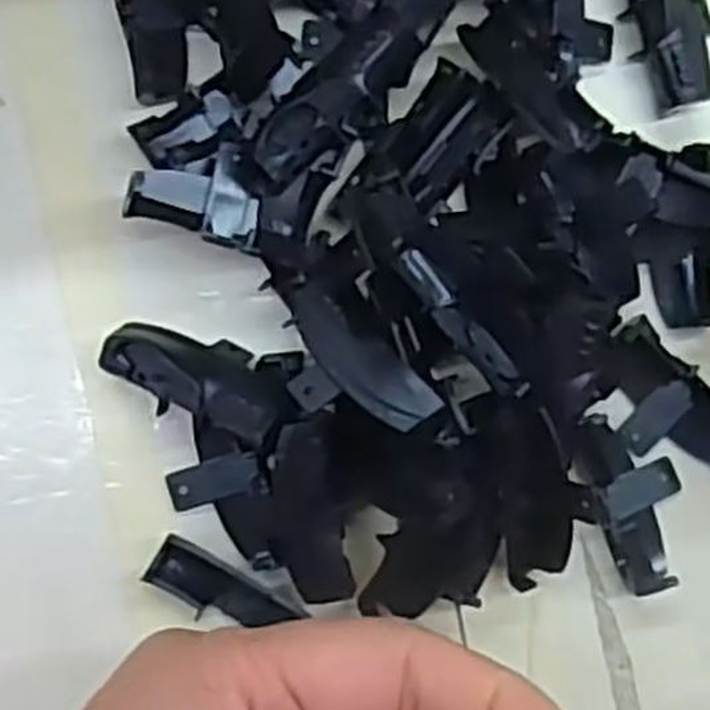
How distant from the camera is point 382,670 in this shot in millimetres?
176

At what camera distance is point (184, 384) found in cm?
21.9

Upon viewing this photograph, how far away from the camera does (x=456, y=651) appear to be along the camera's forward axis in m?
0.181

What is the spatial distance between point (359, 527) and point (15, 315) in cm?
8.9

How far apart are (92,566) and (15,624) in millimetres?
21

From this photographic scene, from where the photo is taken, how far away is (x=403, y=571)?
225mm

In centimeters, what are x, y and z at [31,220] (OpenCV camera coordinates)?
(-7.2, -3.0, 23.5)

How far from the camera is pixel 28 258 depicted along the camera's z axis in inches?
9.24

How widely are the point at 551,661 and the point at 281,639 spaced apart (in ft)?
0.302

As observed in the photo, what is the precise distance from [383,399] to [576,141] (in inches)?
2.78

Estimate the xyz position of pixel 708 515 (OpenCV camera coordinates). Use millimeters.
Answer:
(83, 38, 246)

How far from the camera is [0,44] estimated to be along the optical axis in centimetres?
23.6

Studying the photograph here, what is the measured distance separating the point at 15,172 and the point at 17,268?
0.021 m

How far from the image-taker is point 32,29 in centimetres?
23.6

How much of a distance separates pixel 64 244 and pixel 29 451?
0.046 m

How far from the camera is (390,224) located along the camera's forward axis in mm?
223

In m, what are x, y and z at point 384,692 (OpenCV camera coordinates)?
(0.005, 0.057, 0.176)

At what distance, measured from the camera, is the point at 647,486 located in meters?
0.244
